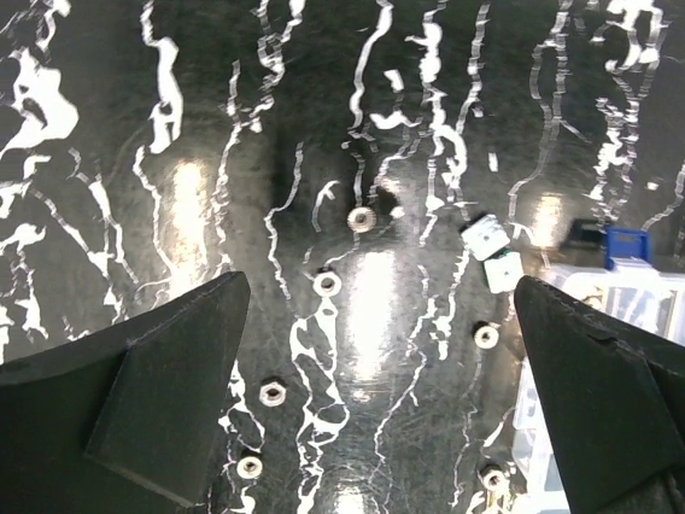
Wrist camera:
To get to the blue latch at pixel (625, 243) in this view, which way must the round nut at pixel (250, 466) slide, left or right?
right
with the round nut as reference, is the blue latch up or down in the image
up
